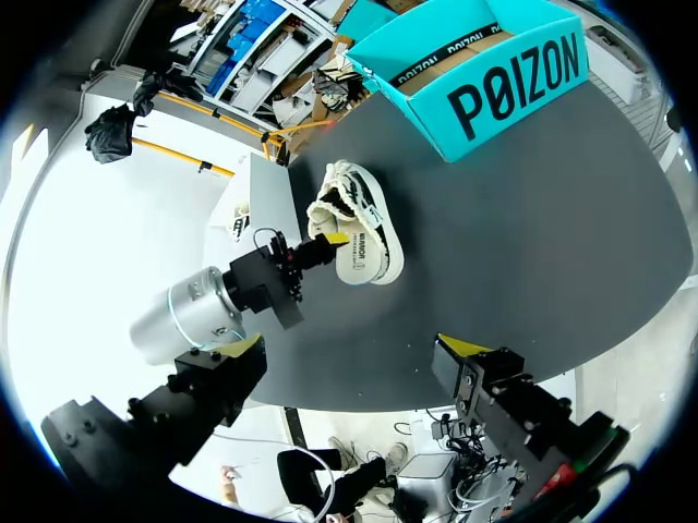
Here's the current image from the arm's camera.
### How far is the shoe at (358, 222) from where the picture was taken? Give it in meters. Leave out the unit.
0.354

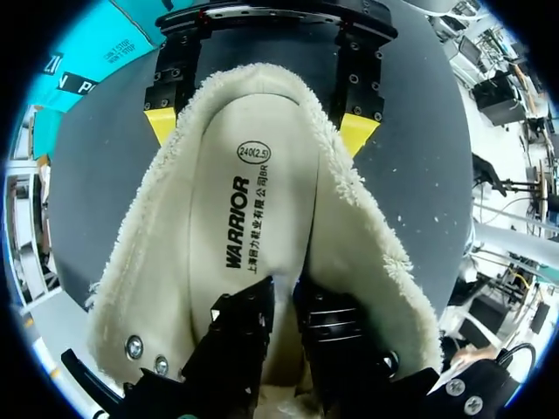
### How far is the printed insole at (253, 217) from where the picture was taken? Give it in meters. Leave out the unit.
0.091

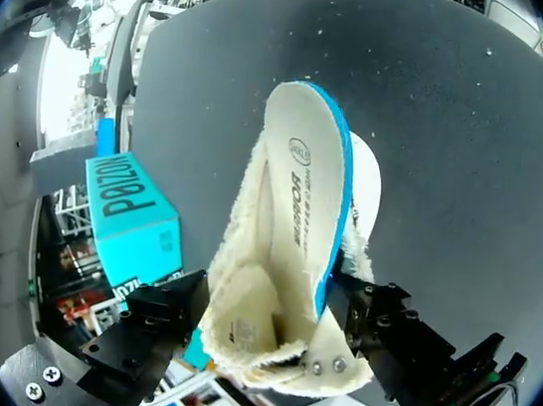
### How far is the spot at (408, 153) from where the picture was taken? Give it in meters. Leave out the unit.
0.107

